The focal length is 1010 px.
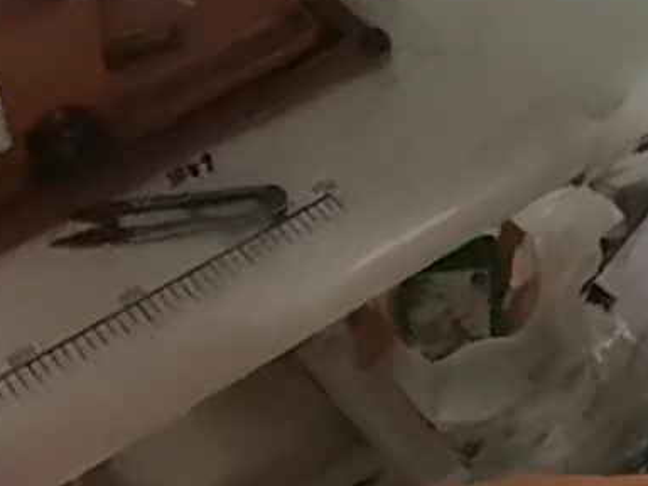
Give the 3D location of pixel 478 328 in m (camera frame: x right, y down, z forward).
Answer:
(0.166, 0.092, 1.101)

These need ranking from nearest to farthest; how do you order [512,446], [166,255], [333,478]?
[166,255] → [512,446] → [333,478]

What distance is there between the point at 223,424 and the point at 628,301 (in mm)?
530

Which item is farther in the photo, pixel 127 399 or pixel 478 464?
pixel 478 464

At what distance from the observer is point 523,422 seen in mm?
1073

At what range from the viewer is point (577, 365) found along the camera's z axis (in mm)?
1196

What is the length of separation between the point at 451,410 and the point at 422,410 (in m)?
0.031

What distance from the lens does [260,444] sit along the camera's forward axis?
1186mm

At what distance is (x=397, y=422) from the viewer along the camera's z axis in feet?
3.549

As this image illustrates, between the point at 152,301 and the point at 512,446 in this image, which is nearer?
the point at 152,301

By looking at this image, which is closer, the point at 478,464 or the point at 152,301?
the point at 152,301

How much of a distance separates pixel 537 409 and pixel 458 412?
8.5cm

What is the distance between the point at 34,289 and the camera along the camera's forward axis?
0.417m

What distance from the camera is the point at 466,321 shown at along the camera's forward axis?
3.609ft

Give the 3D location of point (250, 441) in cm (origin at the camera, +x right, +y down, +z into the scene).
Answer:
(-8.7, 23.4, 118.5)

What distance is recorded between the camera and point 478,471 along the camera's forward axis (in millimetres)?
1087

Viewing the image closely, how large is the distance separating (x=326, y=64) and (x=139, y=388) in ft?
0.650

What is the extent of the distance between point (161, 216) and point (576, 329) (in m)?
0.839

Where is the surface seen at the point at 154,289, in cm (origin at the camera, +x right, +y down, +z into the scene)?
(-7.2, 2.0, 42.2)

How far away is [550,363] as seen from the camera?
3.976 ft

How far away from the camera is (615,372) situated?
3.910 feet

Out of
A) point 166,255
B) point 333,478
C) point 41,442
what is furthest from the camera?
point 333,478

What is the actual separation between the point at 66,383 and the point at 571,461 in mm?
805
